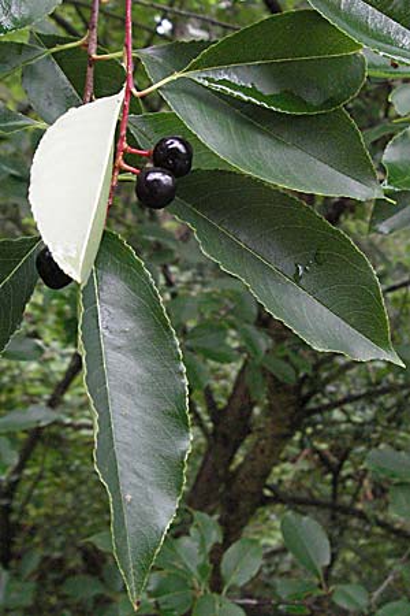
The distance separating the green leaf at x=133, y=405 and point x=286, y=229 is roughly 0.060 m.
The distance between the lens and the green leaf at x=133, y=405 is 0.264 m.
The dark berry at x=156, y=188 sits 0.268 m from the camera.
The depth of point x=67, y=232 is 0.204 m.
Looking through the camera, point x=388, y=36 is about 0.279 m away.
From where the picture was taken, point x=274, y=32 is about 0.285 m away.
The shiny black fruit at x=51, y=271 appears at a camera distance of 0.268 m.
